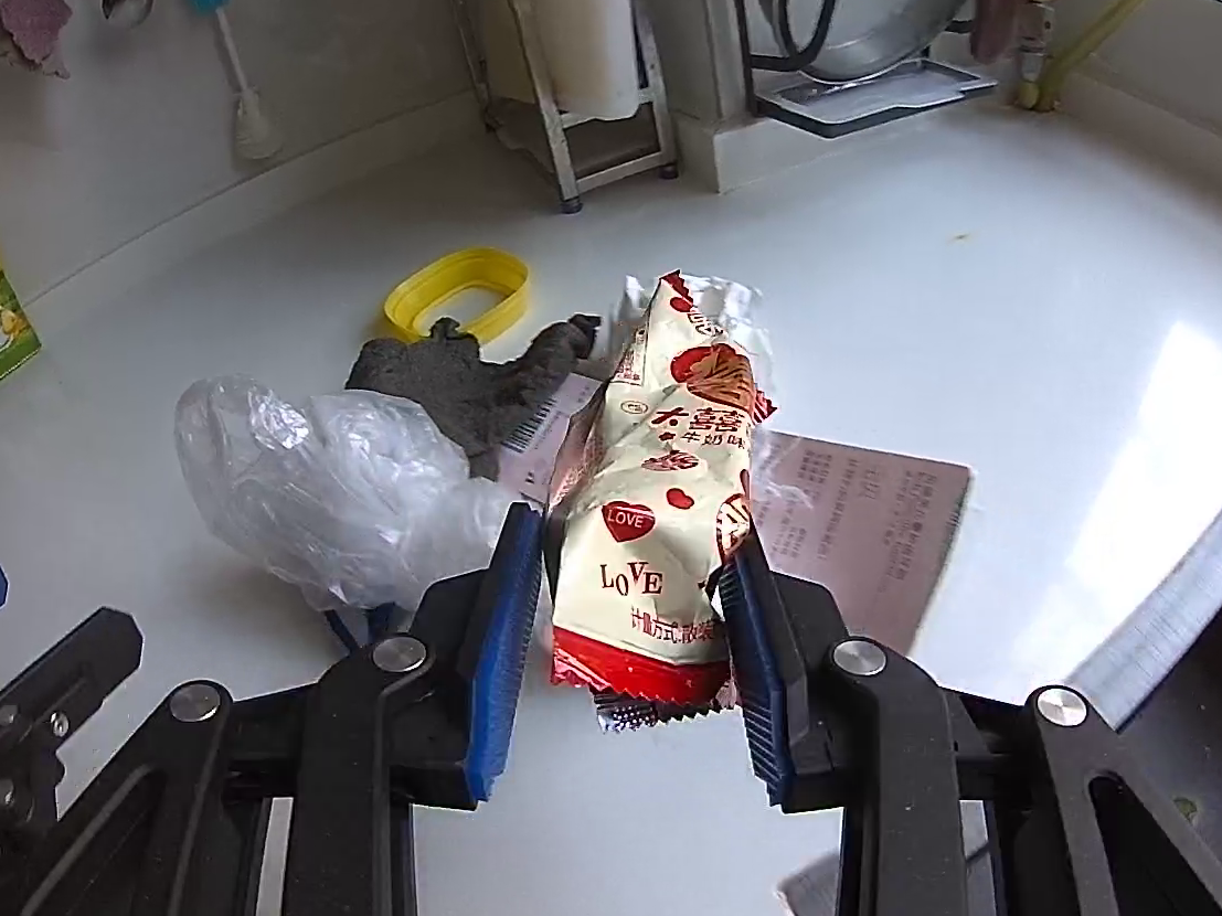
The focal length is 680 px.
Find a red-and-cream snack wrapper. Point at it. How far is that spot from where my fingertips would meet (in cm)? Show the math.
Where the fingertips would meet: pixel (631, 558), depth: about 12.9 cm
Red-and-cream snack wrapper: pixel (662, 508), depth: about 10.8 cm
Ahead = object depth - fingertip depth = 10.8 - 12.9 = -2.1 cm
Right of the fingertips: about 0.5 cm
Down from the fingertips: about -1.4 cm
Straight-line distance = sqrt(ahead^2 + right^2 + down^2) = sqrt((-2.1)^2 + 0.5^2 + (-1.4)^2) = 2.6 cm
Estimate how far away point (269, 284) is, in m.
0.437
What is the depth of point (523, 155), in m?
0.517
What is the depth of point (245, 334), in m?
0.391
